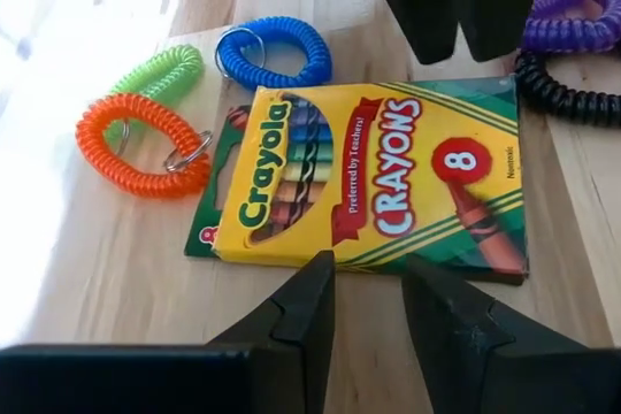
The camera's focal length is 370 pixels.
**I need the yellow-and-green crayon box at pixel x=376, y=173 at the purple coil at pixel x=553, y=35. Do I move it left or right in the picture?
Options: left | right**
right

**The black coil at pixel x=593, y=108 is the destination. Which way should the yellow-and-green crayon box at pixel x=376, y=173 be pushed: left or right?
Options: left | right**
right

**Which way, up or down in the image, would the yellow-and-green crayon box at pixel x=376, y=173 have to slide to end up at the black coil at pixel x=593, y=108?
Options: up | down**
up

**Taking the orange coil at pixel x=121, y=107 as the reference point, is the blue coil at pixel x=277, y=29 to the right or to the left in the picture?
Options: left | right**
right

**Relative to the green coil at pixel x=162, y=79, is the black coil at pixel x=593, y=108 on the left or the right in the image?
Options: left | right**
right

